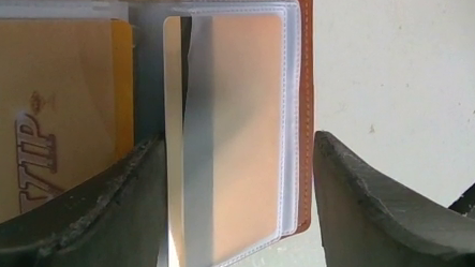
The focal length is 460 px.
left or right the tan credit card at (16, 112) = Left.
